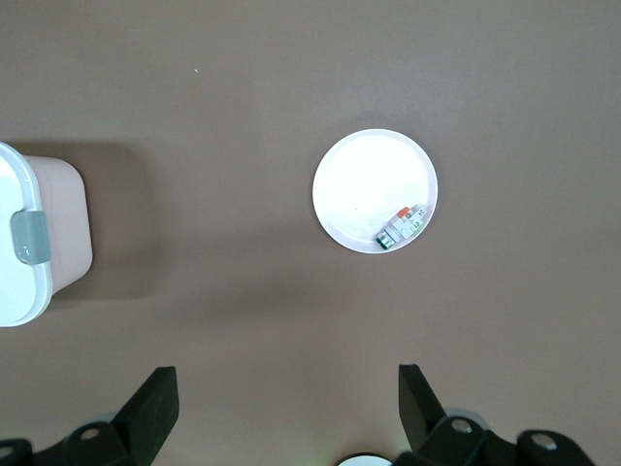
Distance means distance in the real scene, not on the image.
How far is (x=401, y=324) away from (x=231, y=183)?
0.35 meters

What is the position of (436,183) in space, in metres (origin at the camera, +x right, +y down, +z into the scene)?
(0.182, -0.075, 0.554)

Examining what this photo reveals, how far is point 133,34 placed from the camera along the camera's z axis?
54.9 centimetres

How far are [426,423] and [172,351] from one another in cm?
61.2

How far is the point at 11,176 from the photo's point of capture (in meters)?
0.44

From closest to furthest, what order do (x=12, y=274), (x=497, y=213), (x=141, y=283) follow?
(x=12, y=274) → (x=497, y=213) → (x=141, y=283)

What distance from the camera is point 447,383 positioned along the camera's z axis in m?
0.63

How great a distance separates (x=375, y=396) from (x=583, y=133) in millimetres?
522

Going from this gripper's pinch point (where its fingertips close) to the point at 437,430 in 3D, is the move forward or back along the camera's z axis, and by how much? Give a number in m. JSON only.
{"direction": "back", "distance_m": 0.060}

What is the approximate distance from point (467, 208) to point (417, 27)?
27.2cm

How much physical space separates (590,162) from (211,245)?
59.0 cm

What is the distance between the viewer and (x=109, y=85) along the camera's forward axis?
0.56 metres

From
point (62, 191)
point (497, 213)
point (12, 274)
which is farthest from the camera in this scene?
point (497, 213)

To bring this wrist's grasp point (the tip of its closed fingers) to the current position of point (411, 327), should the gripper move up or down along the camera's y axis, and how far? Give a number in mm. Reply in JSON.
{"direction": "down", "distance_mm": 92}

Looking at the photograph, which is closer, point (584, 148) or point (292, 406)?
point (584, 148)

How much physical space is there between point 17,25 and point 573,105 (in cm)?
82.4

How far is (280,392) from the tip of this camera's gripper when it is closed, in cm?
52.8

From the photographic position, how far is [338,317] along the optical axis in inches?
24.19

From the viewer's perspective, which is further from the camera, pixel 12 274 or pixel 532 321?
pixel 532 321

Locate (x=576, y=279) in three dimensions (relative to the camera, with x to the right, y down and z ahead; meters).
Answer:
(0.414, 0.070, 0.583)

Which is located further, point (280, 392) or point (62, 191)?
point (280, 392)

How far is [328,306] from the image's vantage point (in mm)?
612

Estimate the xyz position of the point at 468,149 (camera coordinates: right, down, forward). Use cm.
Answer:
(23.1, -12.6, 55.6)

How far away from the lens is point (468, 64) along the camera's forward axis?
0.54 meters

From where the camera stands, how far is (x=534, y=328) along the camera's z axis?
1.975 ft

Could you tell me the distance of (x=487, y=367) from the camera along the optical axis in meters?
0.62

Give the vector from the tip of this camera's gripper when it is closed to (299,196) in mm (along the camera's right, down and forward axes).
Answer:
(-10, -118, 418)
